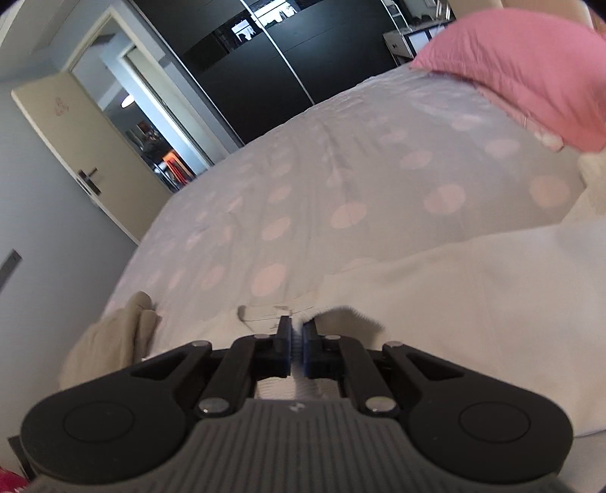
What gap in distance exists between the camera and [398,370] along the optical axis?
75 millimetres

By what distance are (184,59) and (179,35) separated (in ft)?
0.76

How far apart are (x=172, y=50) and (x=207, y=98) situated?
22.22 inches

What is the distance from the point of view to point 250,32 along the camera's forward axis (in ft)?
5.54

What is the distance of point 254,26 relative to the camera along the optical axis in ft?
5.44

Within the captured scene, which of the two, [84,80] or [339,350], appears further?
[84,80]

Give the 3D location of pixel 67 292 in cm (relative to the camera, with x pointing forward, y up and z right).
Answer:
(144.7, -25.1, -156.1)

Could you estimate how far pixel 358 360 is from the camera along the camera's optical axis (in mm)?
81

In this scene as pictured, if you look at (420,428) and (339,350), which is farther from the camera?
(339,350)

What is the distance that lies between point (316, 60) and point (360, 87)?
1770mm

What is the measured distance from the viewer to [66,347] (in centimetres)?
131.2

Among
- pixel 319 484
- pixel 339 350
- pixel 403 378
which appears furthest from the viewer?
pixel 339 350

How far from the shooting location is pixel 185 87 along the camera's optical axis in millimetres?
1918

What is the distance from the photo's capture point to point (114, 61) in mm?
2327

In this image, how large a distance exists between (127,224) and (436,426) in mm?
2483

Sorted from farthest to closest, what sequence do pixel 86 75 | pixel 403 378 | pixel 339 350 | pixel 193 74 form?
pixel 86 75
pixel 193 74
pixel 339 350
pixel 403 378

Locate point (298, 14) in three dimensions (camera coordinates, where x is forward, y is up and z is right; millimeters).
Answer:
(1616, 1862, 6)

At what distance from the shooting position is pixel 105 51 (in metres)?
2.19

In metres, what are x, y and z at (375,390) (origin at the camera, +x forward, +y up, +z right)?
(0.063, -0.034, 0.019)

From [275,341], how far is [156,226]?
77.0 cm

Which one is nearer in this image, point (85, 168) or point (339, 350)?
point (339, 350)

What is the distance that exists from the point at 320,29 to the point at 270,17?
0.40 meters

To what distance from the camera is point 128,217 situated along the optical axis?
2.07m
